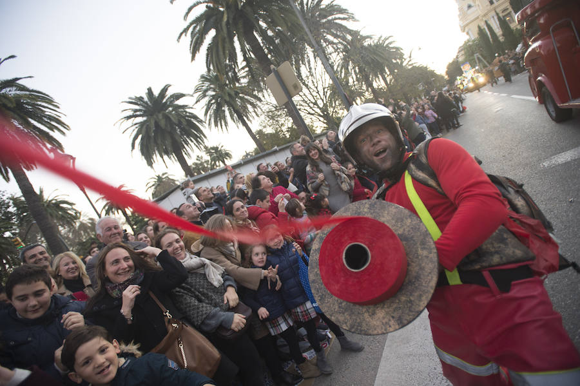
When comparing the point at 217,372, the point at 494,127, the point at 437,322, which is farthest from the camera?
the point at 494,127

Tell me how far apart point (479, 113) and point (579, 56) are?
11.1 meters

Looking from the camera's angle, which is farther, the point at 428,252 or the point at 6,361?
the point at 6,361

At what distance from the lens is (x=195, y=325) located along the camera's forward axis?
121 inches

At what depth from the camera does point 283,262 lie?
12.1 ft

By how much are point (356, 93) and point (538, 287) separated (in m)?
27.3

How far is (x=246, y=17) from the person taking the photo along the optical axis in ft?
46.6

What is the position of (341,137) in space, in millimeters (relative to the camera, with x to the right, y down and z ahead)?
(344, -367, 2025)

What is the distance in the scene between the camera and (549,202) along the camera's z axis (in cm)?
397

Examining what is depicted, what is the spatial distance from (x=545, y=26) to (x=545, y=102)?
249cm

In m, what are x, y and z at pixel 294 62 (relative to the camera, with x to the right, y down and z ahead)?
(0.34, -9.28, 21.78)

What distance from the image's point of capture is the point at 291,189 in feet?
23.2

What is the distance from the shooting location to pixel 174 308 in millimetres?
2992

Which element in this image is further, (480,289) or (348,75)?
(348,75)

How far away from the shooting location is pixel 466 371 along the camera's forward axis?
59.7 inches

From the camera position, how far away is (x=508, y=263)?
1348 millimetres

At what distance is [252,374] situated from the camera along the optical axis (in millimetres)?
3168

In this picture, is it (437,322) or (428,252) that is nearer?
(428,252)

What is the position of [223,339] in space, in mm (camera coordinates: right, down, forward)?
(-697, 1536, 3195)

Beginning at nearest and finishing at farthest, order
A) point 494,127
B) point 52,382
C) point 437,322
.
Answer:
point 437,322, point 52,382, point 494,127

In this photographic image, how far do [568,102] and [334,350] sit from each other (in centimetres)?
632

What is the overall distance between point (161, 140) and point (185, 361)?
79.0 ft

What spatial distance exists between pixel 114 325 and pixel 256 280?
56.3 inches
